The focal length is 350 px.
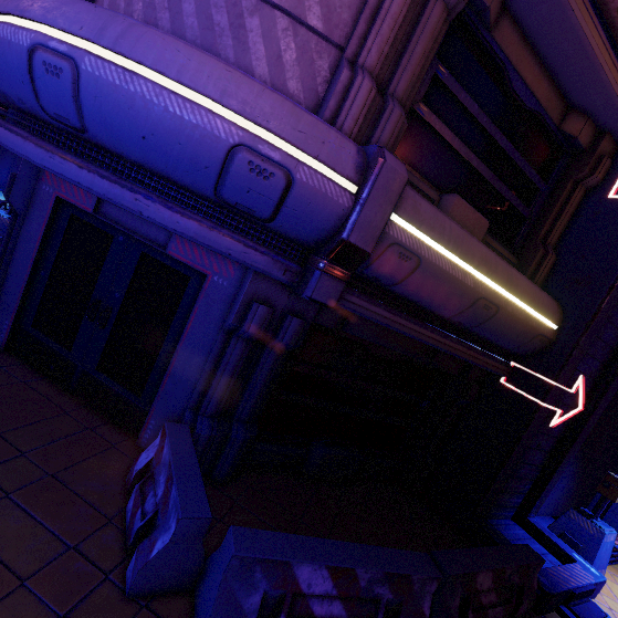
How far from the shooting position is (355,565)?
11.1ft

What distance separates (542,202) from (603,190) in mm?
1021

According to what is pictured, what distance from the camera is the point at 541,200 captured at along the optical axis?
6.74m

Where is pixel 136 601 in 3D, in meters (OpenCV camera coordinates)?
(-1.53, 2.60, 3.03)

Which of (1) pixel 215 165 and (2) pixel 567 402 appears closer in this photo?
(1) pixel 215 165

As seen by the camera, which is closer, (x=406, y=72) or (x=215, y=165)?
(x=215, y=165)

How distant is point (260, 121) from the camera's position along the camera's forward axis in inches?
131

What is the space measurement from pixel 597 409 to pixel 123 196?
9276mm

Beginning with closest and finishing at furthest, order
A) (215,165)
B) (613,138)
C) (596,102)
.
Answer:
(215,165) < (596,102) < (613,138)

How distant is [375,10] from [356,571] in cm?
601

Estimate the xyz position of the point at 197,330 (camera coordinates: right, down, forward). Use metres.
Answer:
(-1.48, 0.29, 4.69)

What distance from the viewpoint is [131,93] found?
321 cm

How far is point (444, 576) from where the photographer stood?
155 inches

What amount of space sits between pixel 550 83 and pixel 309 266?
5.34 meters

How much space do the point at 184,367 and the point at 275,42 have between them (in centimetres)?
405

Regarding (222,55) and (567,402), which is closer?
(222,55)

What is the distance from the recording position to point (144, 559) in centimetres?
304

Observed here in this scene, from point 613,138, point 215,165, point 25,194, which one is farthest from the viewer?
point 613,138

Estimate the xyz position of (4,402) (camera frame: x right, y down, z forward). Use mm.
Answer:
(-3979, 1239, 4587)

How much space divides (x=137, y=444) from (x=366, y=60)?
226 inches

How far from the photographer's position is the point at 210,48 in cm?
408

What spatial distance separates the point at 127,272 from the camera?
5.09m

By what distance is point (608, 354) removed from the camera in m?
7.15
